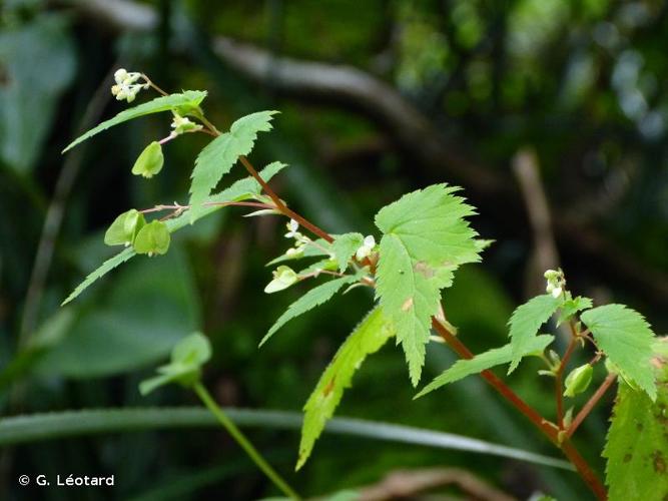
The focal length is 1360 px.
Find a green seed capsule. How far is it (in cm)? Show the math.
Location: (124, 228)
Edge pixels: (106, 243), (141, 213)
Span in pixels = sqrt((141 - 106)**2 + (243 - 213)**2) = 46 px
Actual span ~ 1.2 cm
Depth = focal length * actual span / span in pixels = 1360 * 1.2 / 46 = 35.5 cm
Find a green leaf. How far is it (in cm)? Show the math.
Location: (183, 220)
Edge pixels: (61, 305), (283, 164)
Span in pixels = sqrt((283 - 61)**2 + (305 - 164)**2) = 263 px
Actual span ~ 6.9 cm
Depth = focal length * actual span / span in pixels = 1360 * 6.9 / 263 = 35.7 cm
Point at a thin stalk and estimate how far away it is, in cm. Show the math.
Location: (460, 351)
Edge pixels: (198, 116), (607, 498)
Span in pixels = sqrt((607 - 198)**2 + (498 - 116)**2) = 560 px
Actual span ~ 15.1 cm
Depth = focal length * actual span / span in pixels = 1360 * 15.1 / 560 = 36.7 cm
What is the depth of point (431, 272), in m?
0.337
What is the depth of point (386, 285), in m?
0.332
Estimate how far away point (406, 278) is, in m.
0.333
